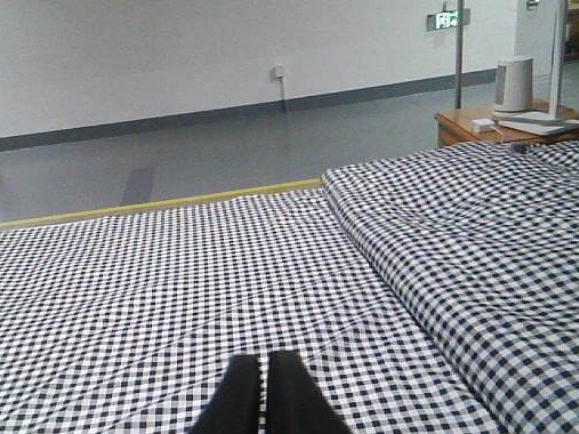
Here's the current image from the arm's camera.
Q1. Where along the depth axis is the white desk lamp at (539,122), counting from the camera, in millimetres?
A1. About 1794 millimetres.

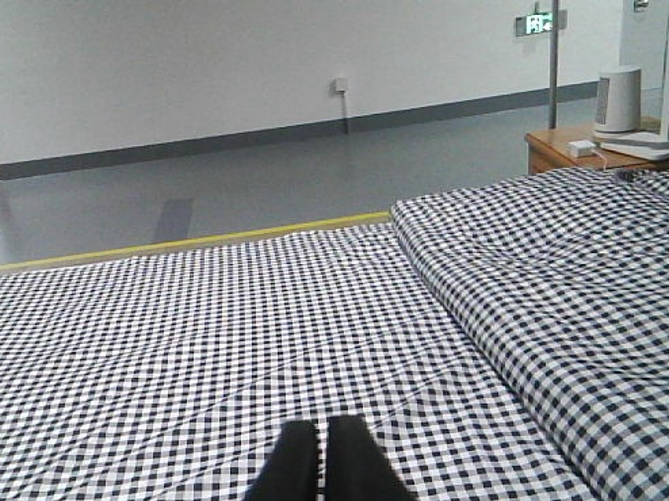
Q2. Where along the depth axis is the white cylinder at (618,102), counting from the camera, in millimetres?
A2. About 1915 millimetres.

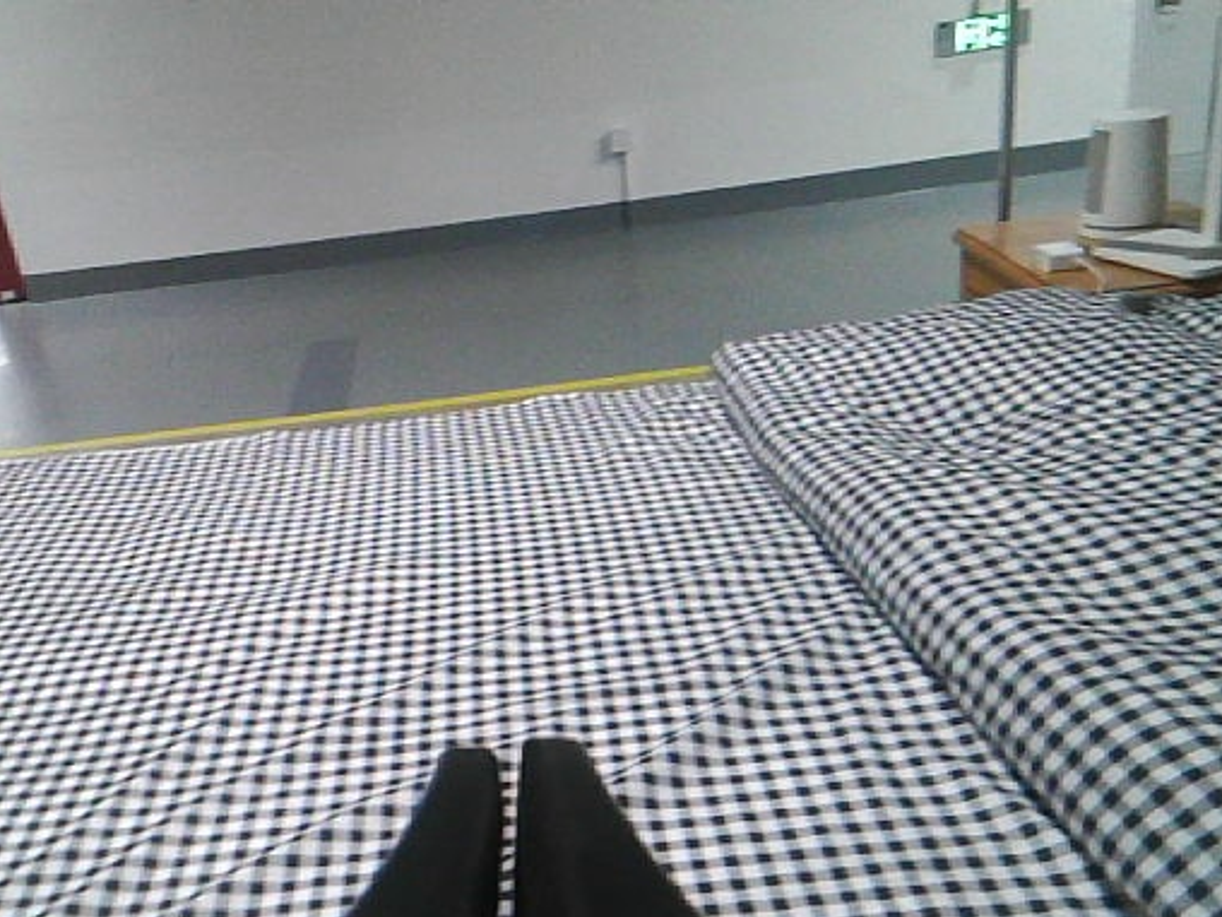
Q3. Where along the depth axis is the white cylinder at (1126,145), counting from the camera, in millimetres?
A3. About 1874 millimetres.

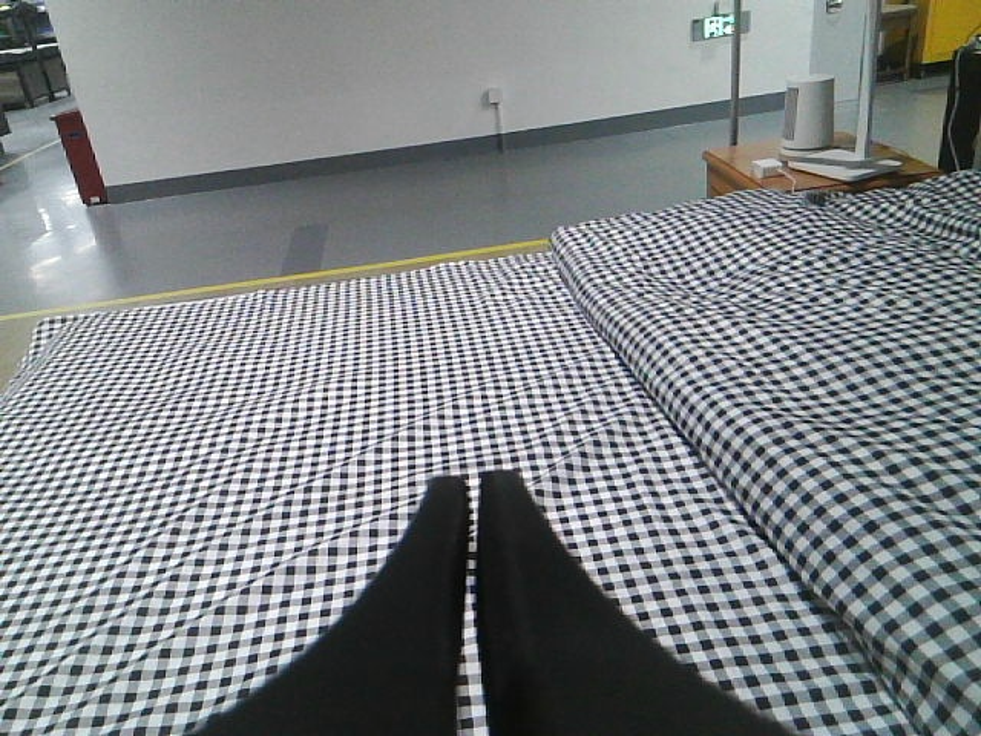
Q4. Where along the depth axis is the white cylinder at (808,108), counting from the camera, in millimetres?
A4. About 1911 millimetres.

